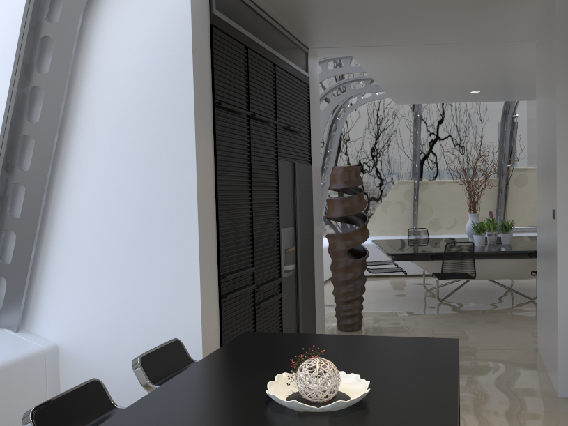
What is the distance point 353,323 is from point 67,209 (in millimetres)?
3818

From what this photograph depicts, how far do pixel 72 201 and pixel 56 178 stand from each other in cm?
17

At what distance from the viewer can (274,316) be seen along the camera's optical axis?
4.78 m

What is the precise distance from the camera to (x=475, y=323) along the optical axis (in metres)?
6.99

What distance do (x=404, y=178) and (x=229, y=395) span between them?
31.5ft

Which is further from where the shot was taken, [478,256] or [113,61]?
[478,256]

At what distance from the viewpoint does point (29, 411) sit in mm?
1958

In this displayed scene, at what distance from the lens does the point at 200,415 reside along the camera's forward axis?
184 centimetres

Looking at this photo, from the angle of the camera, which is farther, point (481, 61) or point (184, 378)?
point (481, 61)

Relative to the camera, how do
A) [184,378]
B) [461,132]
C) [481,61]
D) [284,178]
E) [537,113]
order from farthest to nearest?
[461,132]
[481,61]
[537,113]
[284,178]
[184,378]

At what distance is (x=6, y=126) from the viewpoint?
12.2ft

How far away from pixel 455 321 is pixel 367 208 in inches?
179

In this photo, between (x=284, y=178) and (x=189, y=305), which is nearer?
(x=189, y=305)

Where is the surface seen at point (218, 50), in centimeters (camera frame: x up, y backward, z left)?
(100, -386, 40)

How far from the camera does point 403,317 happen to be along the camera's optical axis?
7.47 m

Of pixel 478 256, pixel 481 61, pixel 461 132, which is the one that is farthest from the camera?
pixel 461 132

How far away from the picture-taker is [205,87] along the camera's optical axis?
145 inches

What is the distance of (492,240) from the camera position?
879 cm

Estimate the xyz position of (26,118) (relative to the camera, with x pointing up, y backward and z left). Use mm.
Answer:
(564, -3762, 1542)

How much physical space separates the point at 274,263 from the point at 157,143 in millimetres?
1599

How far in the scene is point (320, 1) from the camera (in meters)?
4.49

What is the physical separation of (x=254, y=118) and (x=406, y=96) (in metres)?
4.96

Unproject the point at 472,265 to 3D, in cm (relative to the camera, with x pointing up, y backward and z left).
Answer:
(-70, -804, -247)
